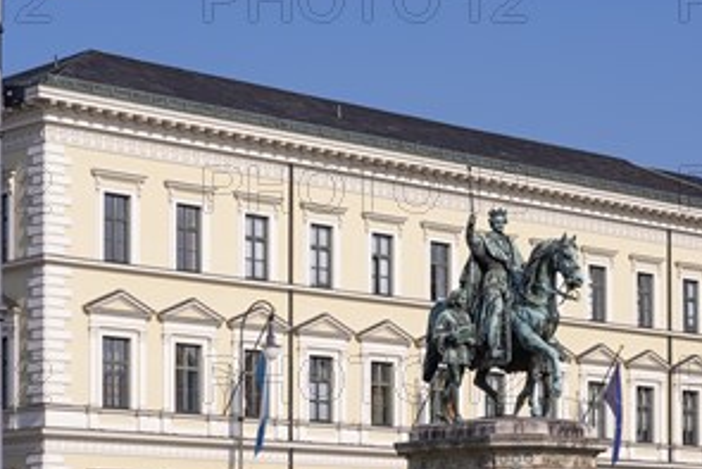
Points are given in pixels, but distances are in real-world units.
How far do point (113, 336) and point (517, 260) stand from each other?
31.7 metres

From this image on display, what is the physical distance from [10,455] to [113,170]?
9988 millimetres

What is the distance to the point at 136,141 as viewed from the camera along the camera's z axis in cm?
7896

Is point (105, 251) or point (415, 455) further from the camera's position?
point (105, 251)

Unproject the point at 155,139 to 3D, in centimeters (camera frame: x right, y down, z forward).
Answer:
(-657, -321, 7944)

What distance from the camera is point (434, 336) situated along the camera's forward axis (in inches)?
1893

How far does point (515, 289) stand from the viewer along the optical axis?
48.2m

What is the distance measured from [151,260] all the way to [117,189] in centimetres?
267

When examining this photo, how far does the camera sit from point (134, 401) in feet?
256

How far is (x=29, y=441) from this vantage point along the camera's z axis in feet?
248

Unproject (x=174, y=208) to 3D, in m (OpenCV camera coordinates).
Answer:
(-5.99, -0.89, 80.22)

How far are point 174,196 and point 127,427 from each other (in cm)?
821

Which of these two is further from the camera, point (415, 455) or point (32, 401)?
point (32, 401)

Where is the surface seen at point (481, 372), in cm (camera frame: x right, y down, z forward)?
(266, 280, 4754)

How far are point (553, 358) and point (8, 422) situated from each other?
3402 cm

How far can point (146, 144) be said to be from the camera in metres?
79.3

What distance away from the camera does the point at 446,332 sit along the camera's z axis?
4798 centimetres

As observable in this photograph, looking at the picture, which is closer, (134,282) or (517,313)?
(517,313)

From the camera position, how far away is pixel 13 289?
77688 mm

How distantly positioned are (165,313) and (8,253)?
5.67 metres

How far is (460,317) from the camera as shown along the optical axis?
4822 centimetres
